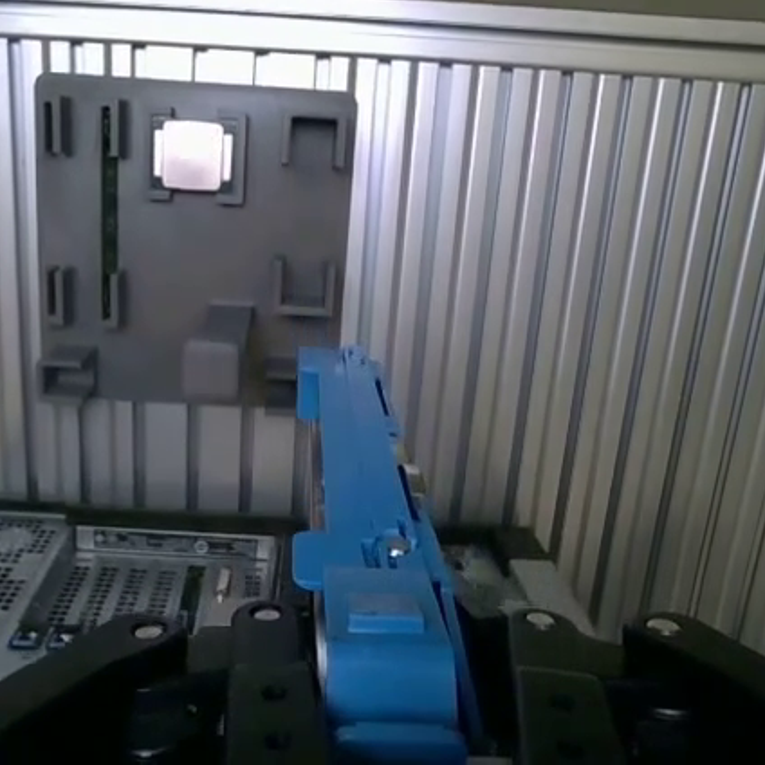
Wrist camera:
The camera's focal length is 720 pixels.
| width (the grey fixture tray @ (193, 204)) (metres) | 0.20 |
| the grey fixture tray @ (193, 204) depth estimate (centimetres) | 47 |
